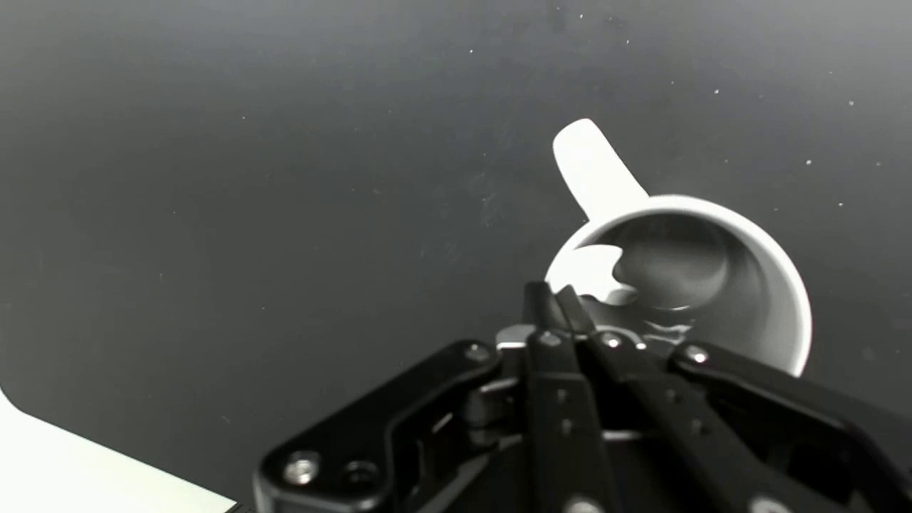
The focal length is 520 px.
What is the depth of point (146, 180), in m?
0.44
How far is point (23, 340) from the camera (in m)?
0.56
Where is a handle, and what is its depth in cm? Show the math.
Position in the image: (603, 186)
Opposite edges: (570, 190), (617, 155)
Size in the image = sqrt((617 - 570)^2 + (190 - 155)^2) = 59 px
Actual size ≈ 3.2 cm
Distance = focal length * actual size / size in the image = 520 * 3.2 / 59 = 28.2 cm
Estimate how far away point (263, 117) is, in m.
0.38
